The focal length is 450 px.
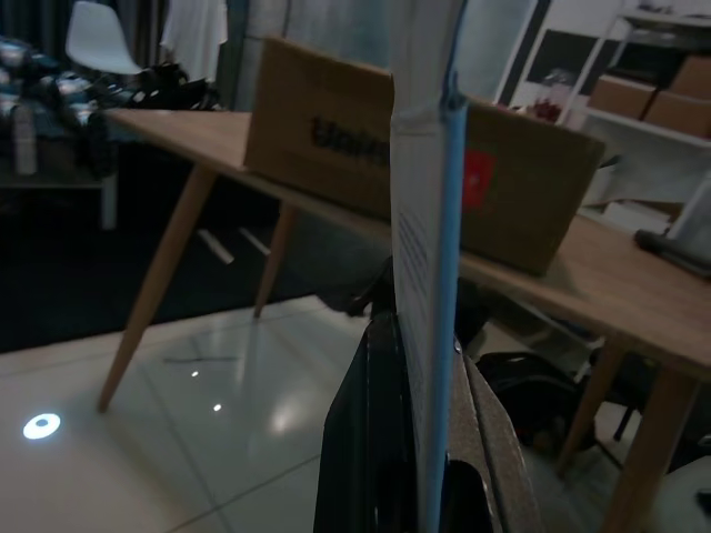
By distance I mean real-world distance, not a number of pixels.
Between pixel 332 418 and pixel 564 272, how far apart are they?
683 mm

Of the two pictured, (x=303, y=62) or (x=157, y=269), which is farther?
(x=157, y=269)

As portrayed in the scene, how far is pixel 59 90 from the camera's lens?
54.82 inches

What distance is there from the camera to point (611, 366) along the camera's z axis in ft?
3.424

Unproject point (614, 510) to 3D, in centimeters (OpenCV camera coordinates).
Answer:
(37.2, 36.0, 65.9)

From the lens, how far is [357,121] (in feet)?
2.010

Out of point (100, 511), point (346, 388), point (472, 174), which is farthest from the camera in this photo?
point (100, 511)

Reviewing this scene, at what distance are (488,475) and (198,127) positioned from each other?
90.2 centimetres

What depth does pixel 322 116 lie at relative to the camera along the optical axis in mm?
625

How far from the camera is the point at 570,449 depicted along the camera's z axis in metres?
1.174

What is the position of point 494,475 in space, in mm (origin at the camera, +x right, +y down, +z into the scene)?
(20, 31, 67)

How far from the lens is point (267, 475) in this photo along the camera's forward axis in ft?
3.212

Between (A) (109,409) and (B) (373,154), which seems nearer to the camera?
(B) (373,154)

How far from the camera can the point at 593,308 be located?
0.590m

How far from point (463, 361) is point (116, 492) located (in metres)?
0.993

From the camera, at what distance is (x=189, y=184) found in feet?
2.803

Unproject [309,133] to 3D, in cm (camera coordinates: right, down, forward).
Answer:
(-7.2, -18.5, 64.0)

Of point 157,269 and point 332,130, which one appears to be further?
point 157,269

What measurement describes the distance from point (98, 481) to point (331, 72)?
0.853 metres

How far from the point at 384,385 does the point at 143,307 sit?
953 millimetres

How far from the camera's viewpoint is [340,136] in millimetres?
627

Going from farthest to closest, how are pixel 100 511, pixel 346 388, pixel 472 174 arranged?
1. pixel 100 511
2. pixel 472 174
3. pixel 346 388

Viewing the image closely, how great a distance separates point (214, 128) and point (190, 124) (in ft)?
0.148
